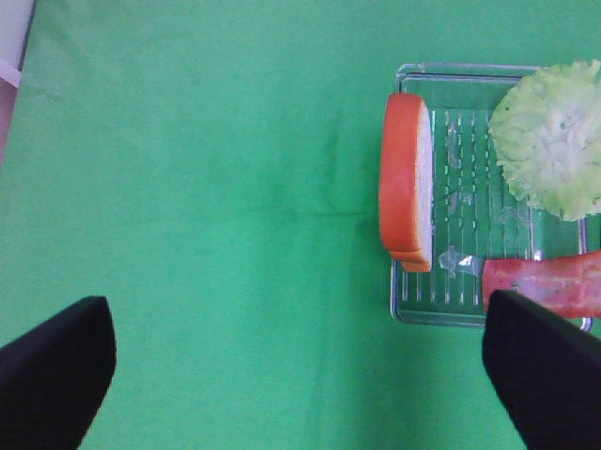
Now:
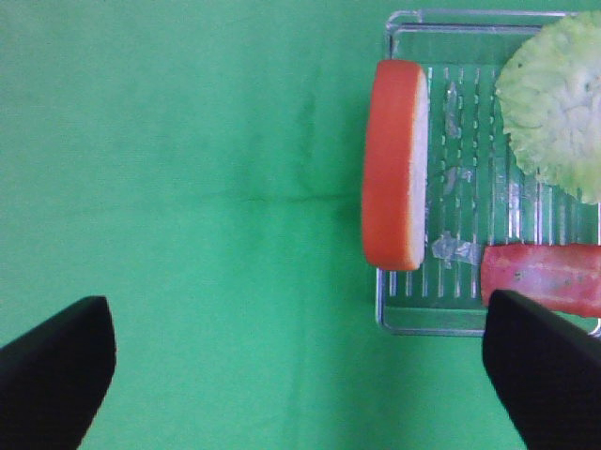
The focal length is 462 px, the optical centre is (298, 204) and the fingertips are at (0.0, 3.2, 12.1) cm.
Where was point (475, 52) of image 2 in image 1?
[470, 99]
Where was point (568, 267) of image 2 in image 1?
[557, 278]
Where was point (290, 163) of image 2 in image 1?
[316, 185]
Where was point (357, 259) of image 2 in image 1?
[373, 268]
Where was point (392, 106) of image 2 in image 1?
[401, 126]
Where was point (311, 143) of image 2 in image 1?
[334, 169]
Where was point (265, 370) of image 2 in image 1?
[293, 362]
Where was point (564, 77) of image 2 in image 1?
[544, 118]
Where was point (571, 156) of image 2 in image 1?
[554, 182]
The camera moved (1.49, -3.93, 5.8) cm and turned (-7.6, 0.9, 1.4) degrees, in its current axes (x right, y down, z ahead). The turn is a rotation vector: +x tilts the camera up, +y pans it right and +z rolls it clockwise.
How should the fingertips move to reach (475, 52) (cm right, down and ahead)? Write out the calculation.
Match in image 1: (470, 99)
Lens distortion: small, but the point shifts too little to triangulate reliably
Depth ≈ 31.8 cm
Right of the camera ≈ 12.0 cm
Down from the camera ≈ -10.3 cm
From the fingertips = (right, down, depth) - fingertips = (12.0, -10.3, 31.8) - (0.0, 3.2, 12.1) = (12.0, -13.5, 19.7) cm
Between the fingers? no
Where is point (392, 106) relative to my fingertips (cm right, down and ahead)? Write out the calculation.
Match in image 1: (401, 126)
Lens distortion: small
With the camera's turn undone = (401, 126) rotated by (7.6, -0.9, -1.4) degrees = (394, 59)
Disparity in y = 59 - 106 = -47 px
Pixels from centre = 59 - 204 = -145 px
Depth = (focal length · move down - pixels from centre · move ahead) / disparity = (462 · (-3.93) - (-145) · 5.8) / (-47) = (-1815.66 - (-841)) / (-47) = -974.66 / (-47) = 20.7 cm
Right of the camera = (x - centre x) · depth / focal length = (392 - 298) · 20.7 / 462 = 4.2 cm
Down from the camera = (y - centre y) · depth / focal length = (106 - 204) · 20.7 / 462 = -4.4 cm
From the fingertips = (right, down, depth) - fingertips = (4.2, -4.4, 20.7) - (0.0, 3.2, 12.1) = (4.2, -7.6, 8.6) cm
Between the fingers? no
